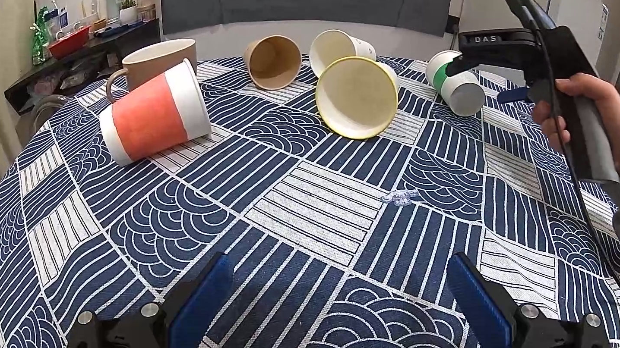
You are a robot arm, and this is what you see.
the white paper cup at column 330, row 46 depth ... 327 millimetres
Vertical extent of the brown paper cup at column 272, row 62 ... 57 millimetres
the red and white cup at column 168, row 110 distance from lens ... 169 millimetres
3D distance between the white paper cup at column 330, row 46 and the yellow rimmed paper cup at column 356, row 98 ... 143 millimetres
